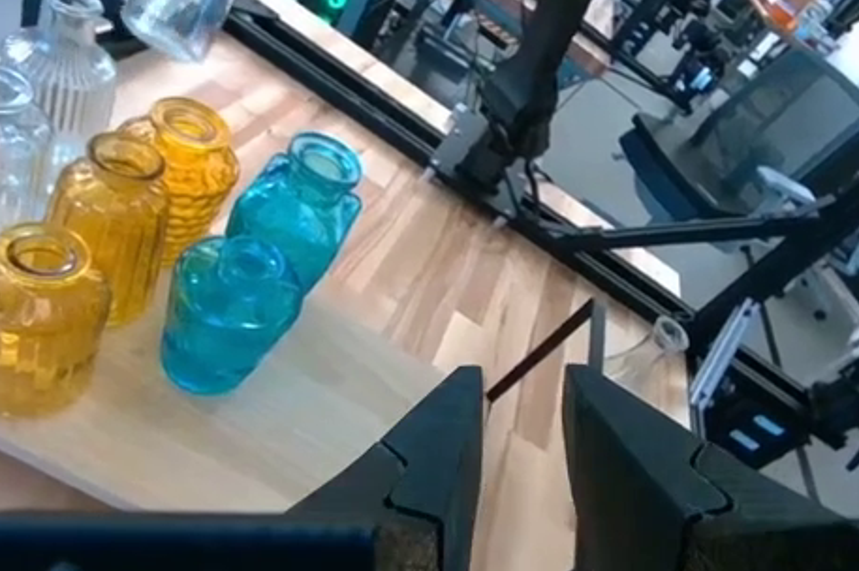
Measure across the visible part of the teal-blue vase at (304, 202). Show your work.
Actual size ≈ 6.2 cm
Edges: (261, 172), (347, 233)
Size in the image = sqrt((347 - 261)^2 + (233 - 172)^2) = 105 px
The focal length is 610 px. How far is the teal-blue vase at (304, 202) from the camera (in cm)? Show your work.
Distance from the camera = focal length * actual size / size in the image = 610 * 6.2 / 105 = 36.0 cm
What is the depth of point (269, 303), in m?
0.33
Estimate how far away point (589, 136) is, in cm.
315.6
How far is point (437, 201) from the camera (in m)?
0.74
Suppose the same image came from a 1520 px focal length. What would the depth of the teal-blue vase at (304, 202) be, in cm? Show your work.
Distance from the camera = focal length * actual size / size in the image = 1520 * 6.2 / 105 = 89.8 cm
